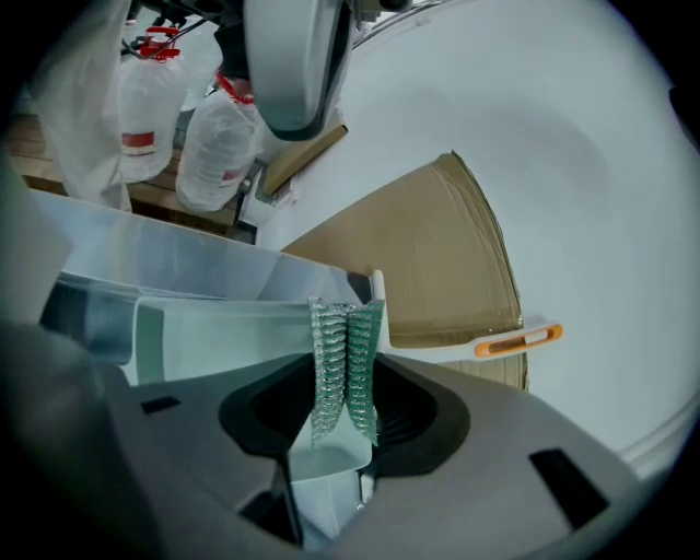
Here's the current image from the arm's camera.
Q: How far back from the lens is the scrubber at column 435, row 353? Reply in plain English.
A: Looks like 17.3 cm.
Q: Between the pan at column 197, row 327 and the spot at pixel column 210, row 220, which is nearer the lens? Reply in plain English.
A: That's the pan at column 197, row 327.
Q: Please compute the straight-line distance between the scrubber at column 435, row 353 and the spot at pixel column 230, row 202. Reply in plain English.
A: 100.6 cm
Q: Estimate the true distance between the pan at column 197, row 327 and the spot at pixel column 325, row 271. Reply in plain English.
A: Around 14.8 cm, point to point.
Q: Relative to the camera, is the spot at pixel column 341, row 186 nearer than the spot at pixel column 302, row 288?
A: No.
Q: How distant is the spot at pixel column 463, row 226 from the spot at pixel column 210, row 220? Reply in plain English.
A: My estimate is 95.6 cm.
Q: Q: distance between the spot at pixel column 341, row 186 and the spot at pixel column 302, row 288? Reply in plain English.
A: That's roughly 38.5 cm.
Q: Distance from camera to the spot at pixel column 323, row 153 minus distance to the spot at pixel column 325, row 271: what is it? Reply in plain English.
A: It's 37.1 cm deeper.
